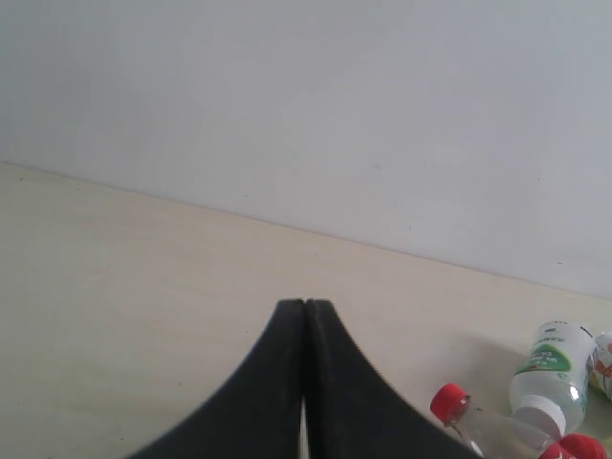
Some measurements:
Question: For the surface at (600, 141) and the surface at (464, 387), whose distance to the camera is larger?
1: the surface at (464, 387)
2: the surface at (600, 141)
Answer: 2

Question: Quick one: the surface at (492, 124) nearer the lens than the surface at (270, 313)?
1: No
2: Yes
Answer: 1

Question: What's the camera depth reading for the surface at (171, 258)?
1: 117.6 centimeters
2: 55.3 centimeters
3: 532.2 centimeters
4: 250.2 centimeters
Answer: 2

